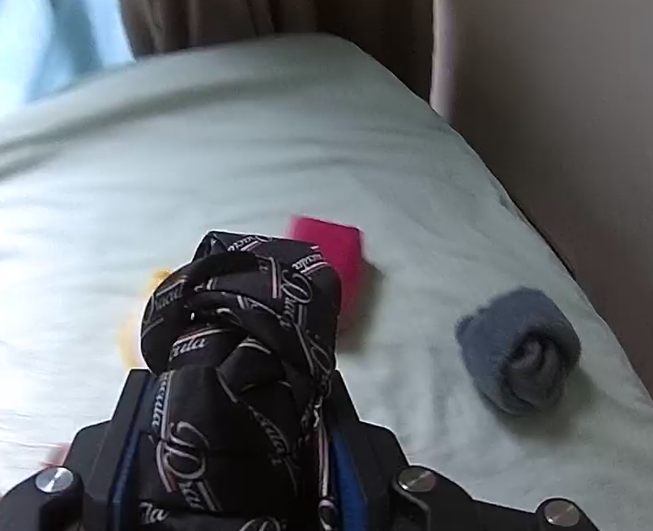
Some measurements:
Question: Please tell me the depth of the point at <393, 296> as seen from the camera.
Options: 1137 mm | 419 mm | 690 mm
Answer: 419 mm

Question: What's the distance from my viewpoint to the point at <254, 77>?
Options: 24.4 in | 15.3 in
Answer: 24.4 in

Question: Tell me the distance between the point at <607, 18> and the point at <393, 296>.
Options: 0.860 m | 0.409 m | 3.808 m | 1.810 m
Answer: 0.409 m

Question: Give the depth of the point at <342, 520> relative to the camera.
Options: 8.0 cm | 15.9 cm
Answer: 8.0 cm

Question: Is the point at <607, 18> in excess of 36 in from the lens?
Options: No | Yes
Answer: No

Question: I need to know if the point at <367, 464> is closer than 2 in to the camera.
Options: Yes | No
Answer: No

